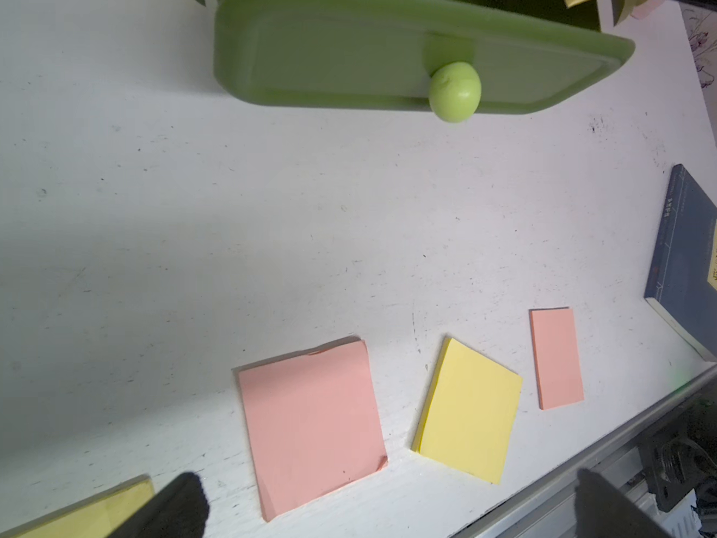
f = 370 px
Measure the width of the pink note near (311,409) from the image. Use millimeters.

75 millimeters

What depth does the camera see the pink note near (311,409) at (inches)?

8.5 inches

